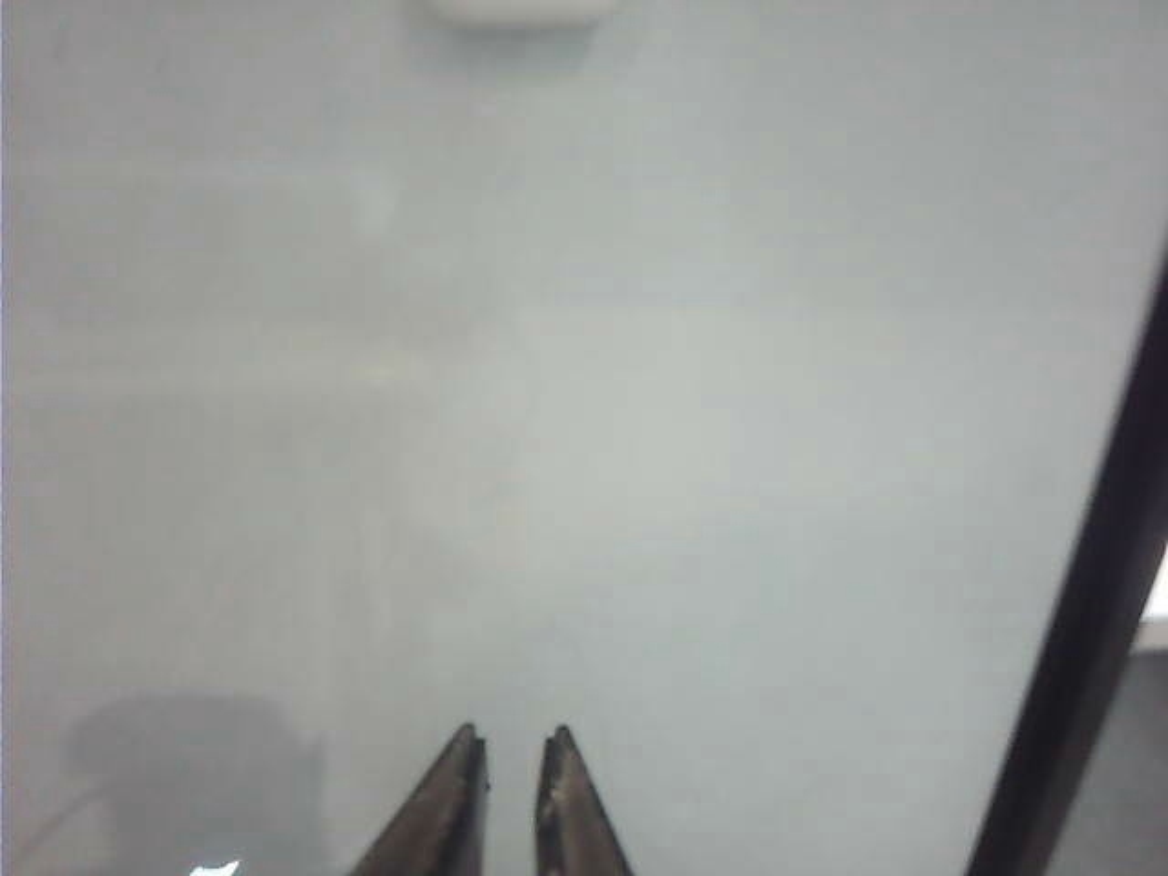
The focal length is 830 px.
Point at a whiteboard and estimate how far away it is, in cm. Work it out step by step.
Location: (694, 404)
Opposite edges: (13, 437), (1105, 437)
Apparent size = 1105 - 13 = 1092 px
Real size ≈ 46.2 cm
Depth = focal length * real size / apparent size = 830 * 46.2 / 1092 = 35.1 cm
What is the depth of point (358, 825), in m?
0.412
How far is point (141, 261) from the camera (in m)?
0.283
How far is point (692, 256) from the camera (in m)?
0.319
